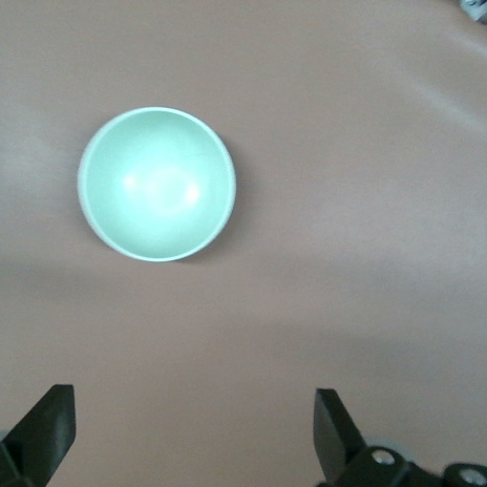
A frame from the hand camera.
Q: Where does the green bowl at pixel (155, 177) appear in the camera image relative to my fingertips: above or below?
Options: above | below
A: above
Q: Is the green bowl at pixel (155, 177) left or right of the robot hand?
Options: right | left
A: left
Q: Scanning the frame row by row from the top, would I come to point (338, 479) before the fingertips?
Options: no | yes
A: no
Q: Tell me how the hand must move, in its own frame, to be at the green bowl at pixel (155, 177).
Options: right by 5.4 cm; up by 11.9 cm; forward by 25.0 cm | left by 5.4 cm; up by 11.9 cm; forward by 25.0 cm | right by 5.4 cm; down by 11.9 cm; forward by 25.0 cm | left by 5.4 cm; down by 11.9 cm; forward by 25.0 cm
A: left by 5.4 cm; up by 11.9 cm; forward by 25.0 cm
